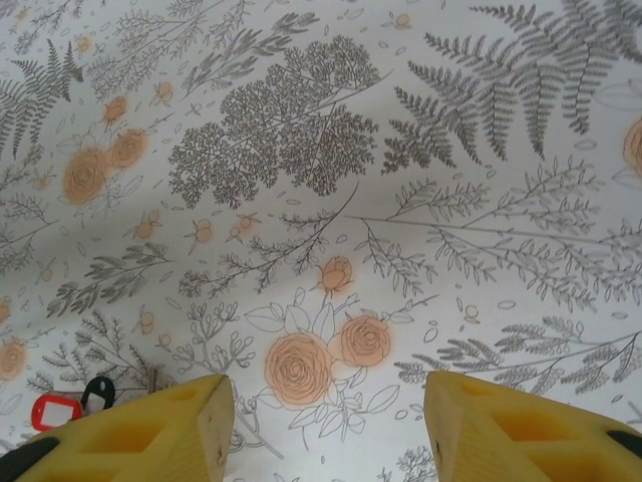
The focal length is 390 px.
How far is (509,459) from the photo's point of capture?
5.6 centimetres

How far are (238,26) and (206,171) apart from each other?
110 mm

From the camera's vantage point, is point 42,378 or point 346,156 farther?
point 42,378

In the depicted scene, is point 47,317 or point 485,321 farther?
point 47,317

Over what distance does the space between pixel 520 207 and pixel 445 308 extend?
6.4 centimetres

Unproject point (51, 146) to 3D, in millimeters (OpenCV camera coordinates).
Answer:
(-220, -76, 313)

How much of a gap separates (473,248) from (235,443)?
169 mm

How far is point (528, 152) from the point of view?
0.204 meters

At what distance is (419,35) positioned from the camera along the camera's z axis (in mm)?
236

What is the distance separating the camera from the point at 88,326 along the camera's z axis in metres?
0.265

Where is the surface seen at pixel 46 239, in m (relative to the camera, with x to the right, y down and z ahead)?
(-0.210, -0.001, 0.294)

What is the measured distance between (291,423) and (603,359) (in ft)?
0.510

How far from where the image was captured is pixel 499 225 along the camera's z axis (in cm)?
20.1

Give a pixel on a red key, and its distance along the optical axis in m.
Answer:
(55,410), 0.257 m

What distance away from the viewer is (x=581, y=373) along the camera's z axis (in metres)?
0.177

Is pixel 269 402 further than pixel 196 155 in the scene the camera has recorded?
No

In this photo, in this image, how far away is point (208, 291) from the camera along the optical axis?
0.798 feet

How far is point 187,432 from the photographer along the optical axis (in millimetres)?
66
